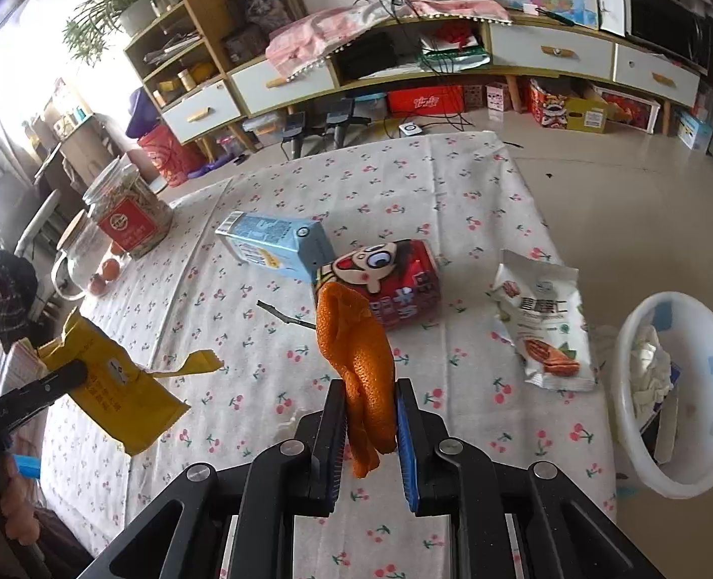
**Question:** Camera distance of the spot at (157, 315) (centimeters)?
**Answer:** 32.0 centimeters

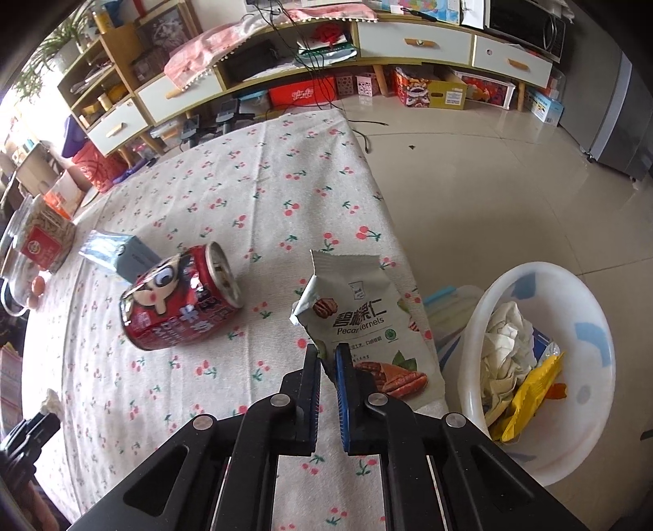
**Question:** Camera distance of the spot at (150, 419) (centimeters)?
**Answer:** 14.3 centimeters

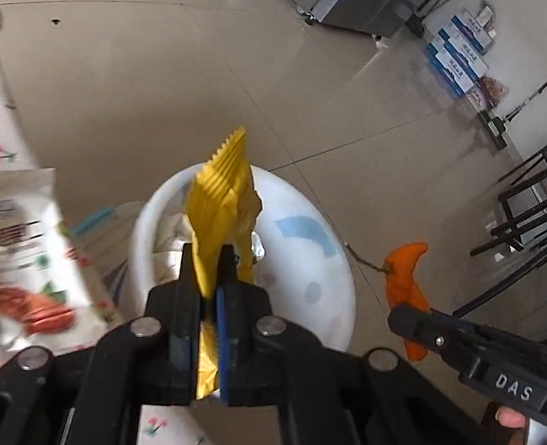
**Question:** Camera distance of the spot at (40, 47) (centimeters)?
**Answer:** 56.0 centimeters

